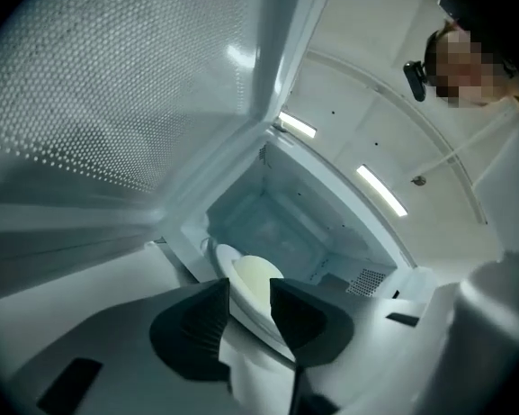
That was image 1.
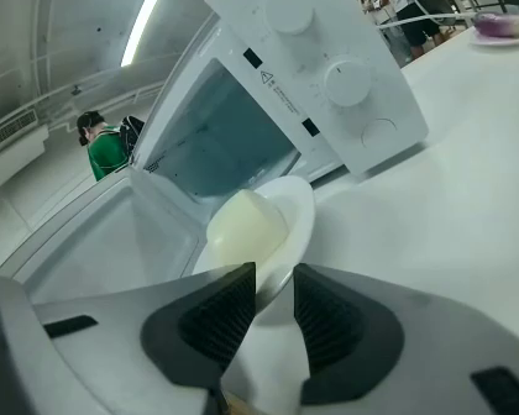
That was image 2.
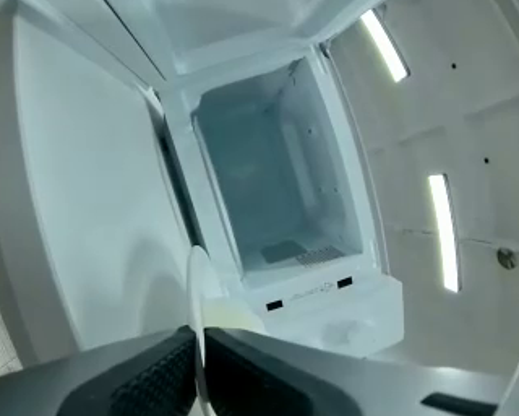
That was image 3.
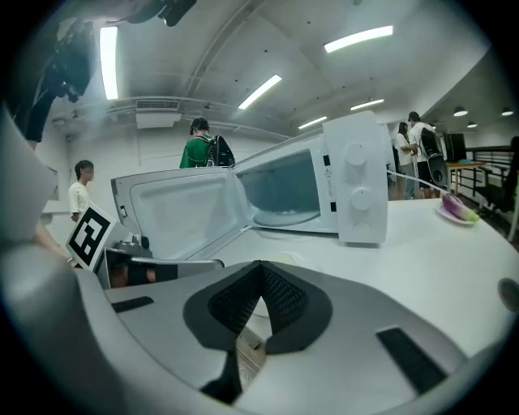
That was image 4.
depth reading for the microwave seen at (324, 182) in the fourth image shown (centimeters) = 24.9
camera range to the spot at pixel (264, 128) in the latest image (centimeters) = 429.0
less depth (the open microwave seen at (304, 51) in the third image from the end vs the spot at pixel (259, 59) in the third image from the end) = open microwave seen at (304, 51) in the third image from the end
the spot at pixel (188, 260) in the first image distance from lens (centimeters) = 15.1
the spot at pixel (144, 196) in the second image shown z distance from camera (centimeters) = 33.7
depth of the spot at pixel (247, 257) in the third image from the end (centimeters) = 14.0
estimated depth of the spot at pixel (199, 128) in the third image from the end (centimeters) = 48.9
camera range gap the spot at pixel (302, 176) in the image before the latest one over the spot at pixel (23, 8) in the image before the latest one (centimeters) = 48.3
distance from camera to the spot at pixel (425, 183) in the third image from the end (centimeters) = 13.3
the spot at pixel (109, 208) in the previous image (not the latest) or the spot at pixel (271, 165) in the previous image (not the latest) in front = spot at pixel (109, 208) in the previous image (not the latest)
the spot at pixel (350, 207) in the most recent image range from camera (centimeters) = 20.0
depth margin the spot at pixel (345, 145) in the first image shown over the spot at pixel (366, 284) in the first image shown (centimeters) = 254.4
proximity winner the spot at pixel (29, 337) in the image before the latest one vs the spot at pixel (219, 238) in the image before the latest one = spot at pixel (29, 337) in the image before the latest one
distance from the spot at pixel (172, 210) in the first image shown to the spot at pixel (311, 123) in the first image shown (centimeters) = 374.8
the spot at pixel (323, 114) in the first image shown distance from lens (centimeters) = 252.1
